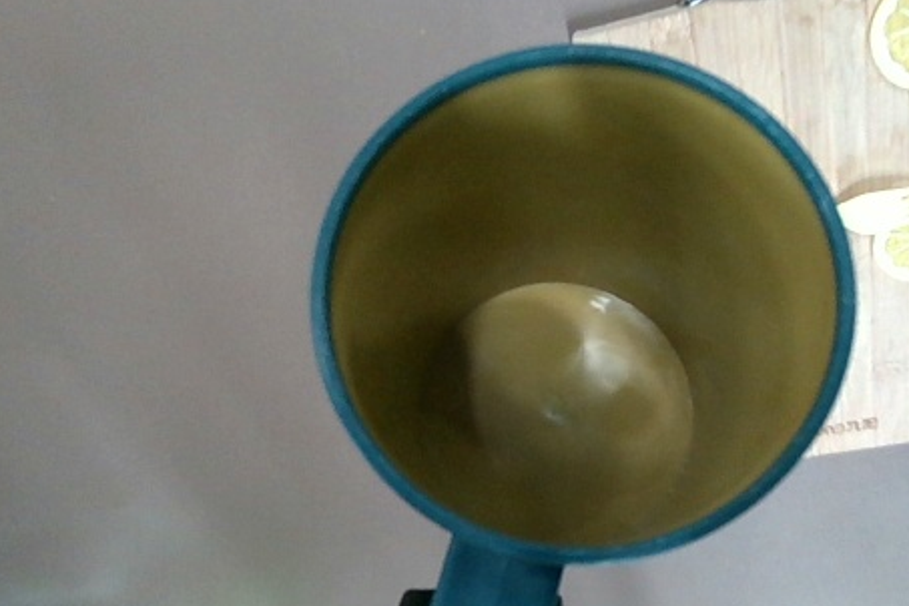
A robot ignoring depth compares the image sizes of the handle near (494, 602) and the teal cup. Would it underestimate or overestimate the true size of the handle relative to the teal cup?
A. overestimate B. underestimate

A

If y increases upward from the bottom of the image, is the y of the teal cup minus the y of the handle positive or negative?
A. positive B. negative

A

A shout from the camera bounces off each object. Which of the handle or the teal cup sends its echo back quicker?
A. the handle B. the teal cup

A

